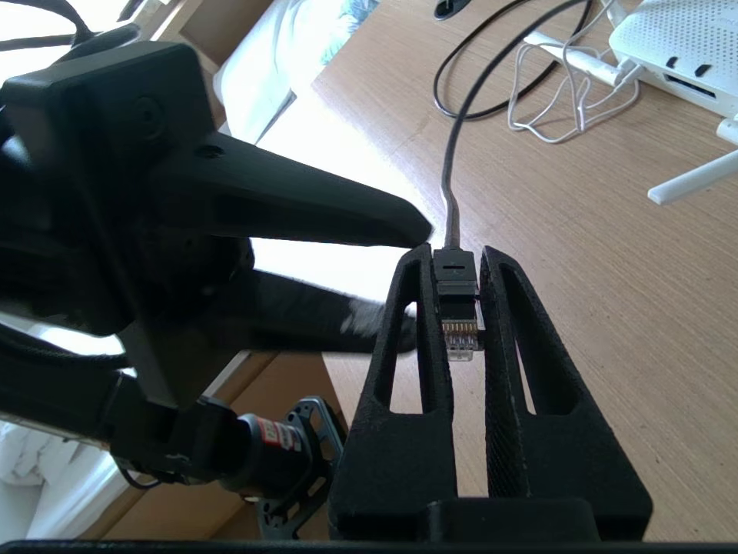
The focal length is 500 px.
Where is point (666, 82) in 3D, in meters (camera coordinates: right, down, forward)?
(0.246, -0.161, 0.389)

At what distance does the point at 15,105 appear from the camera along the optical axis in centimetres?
13.6

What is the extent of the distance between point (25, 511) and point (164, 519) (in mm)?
422

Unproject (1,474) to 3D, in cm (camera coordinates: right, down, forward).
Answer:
(-111.0, 59.9, 160.5)

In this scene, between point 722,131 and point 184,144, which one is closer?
point 184,144

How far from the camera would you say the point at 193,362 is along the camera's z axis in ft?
0.591

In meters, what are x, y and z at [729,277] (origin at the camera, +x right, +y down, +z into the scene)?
(0.233, 0.000, 0.300)

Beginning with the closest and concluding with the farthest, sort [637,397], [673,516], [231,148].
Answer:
[231,148] → [673,516] → [637,397]

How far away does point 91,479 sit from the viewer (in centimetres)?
144.1

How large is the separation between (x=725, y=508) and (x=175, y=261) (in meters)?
0.300

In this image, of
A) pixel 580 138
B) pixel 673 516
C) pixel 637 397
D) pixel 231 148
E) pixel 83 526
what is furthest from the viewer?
pixel 83 526

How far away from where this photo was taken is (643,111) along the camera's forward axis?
0.408 m

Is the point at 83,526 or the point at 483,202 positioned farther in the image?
the point at 83,526

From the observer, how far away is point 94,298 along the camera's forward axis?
16.2 centimetres

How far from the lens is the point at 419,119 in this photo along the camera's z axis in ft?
2.174

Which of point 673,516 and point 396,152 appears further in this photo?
point 396,152

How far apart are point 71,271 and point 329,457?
0.477 metres

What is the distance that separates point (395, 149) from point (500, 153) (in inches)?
7.49

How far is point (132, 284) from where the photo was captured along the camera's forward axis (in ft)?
0.531

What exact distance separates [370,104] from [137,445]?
57.1 centimetres

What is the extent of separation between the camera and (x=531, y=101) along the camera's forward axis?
0.515 m

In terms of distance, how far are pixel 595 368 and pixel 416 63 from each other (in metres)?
0.563

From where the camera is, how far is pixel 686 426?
0.281 metres
